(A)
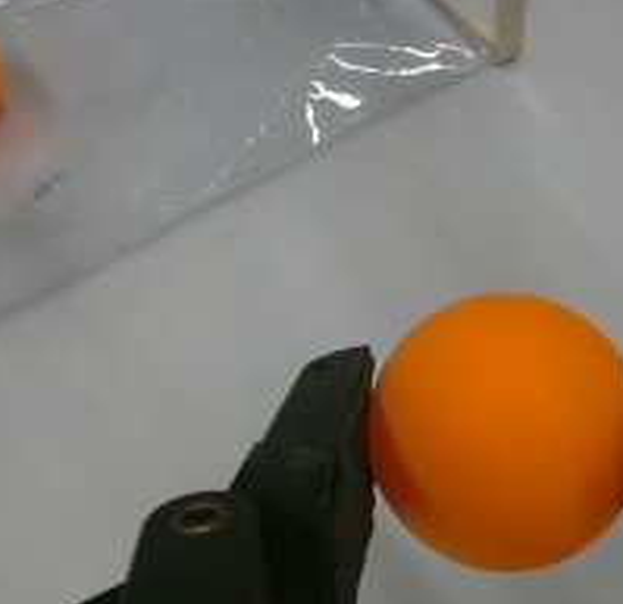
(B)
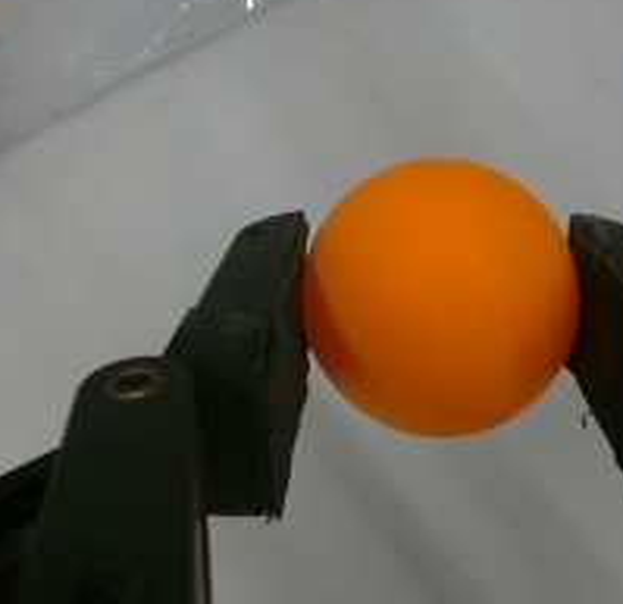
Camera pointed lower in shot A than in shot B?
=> no
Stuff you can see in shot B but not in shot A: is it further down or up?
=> down
